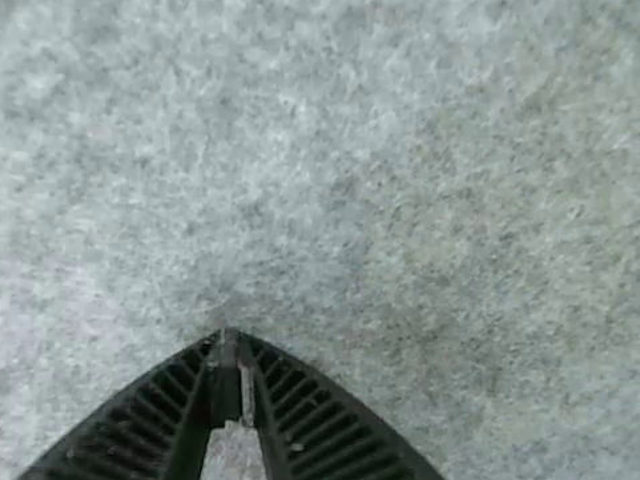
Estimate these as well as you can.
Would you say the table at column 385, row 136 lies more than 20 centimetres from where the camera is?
no
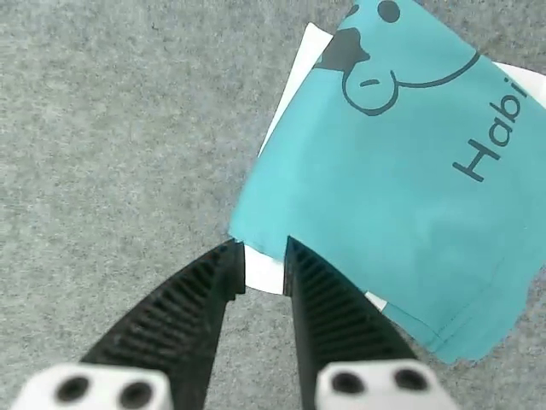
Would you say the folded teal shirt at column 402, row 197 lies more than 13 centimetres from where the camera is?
yes
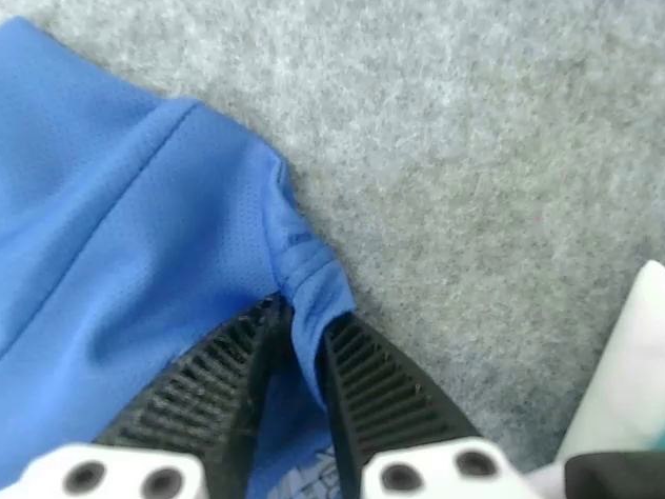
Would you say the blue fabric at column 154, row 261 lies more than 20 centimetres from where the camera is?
no
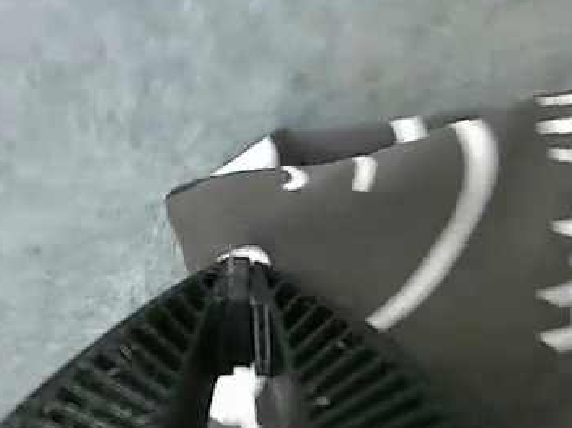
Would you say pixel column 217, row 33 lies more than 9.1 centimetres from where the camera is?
yes
